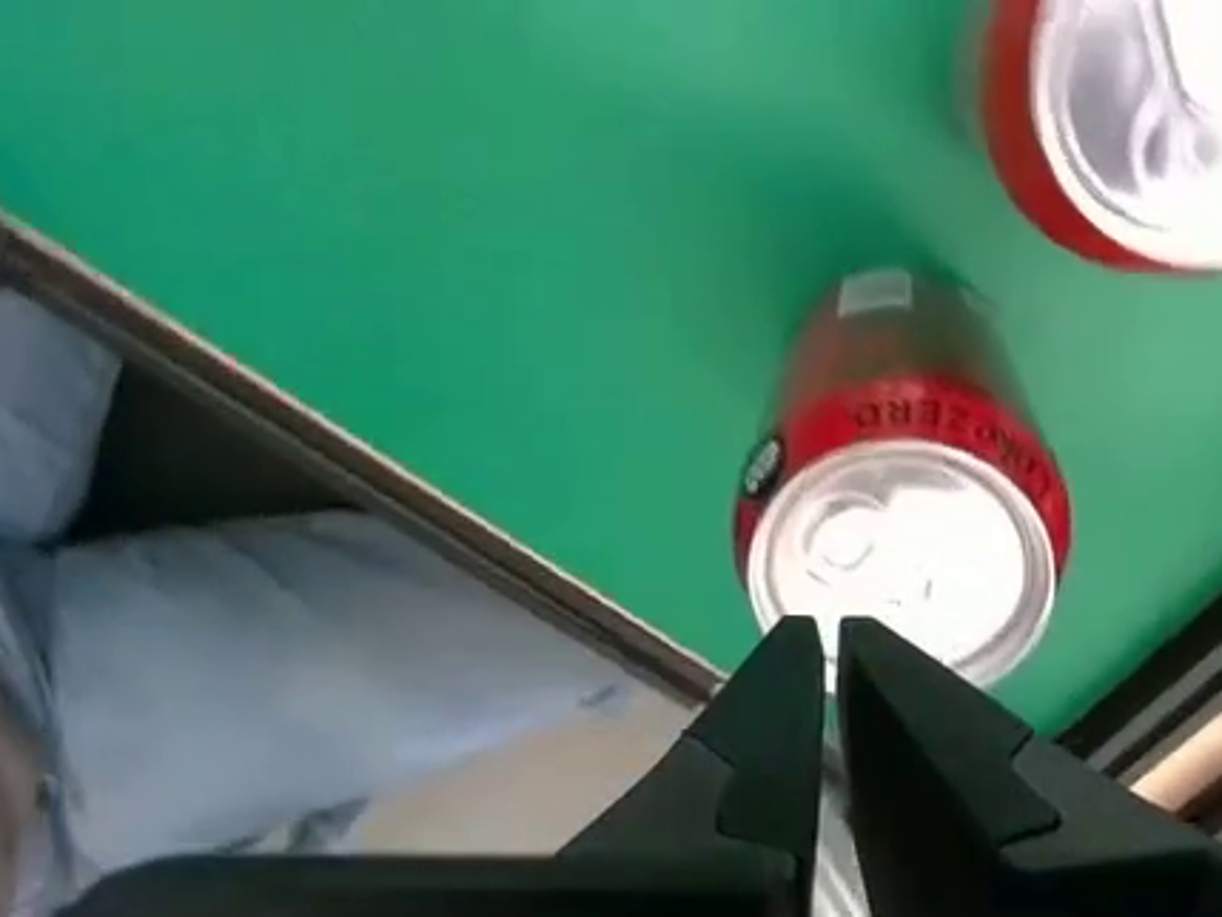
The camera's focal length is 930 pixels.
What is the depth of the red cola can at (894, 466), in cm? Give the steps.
Actual span ≈ 5.7 cm
Edge pixels: (763, 436), (1066, 506)
Apparent span = √((1066 - 763)² + (506 - 436)²) = 311 px
Depth = focal length × actual span / apparent span = 930 × 5.7 / 311 = 17.0 cm
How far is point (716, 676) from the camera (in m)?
0.338
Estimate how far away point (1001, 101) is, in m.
0.140
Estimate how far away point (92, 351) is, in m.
0.546
